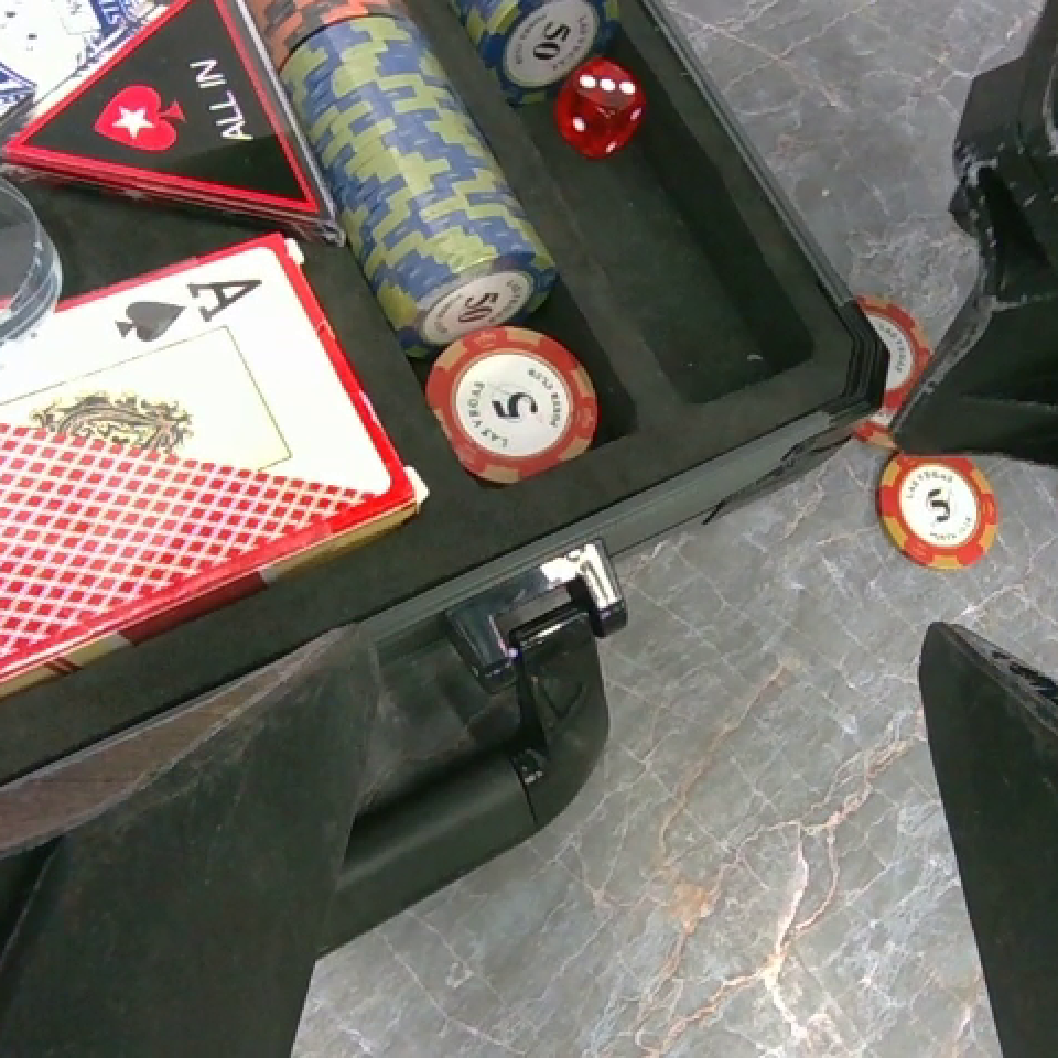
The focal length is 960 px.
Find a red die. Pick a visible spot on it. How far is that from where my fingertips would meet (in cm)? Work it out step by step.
Where the fingertips would meet: at (648, 651), depth ≈ 14.9 cm
Red die: at (600, 104), depth ≈ 24.7 cm
Ahead = object depth - fingertip depth = 24.7 - 14.9 = 9.8 cm
Right of the fingertips ≈ -1.4 cm
Down from the fingertips ≈ -13.0 cm
Distance = √(ahead² + right² + down²) = √(9.8² + (-1.4)² + (-13.0)²) = 16.3 cm
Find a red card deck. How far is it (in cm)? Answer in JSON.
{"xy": [98, 474], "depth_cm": 17.3}
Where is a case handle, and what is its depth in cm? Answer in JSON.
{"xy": [545, 702], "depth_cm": 20.7}
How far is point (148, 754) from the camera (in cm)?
9.3
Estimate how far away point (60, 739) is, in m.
0.17
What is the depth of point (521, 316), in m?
0.23
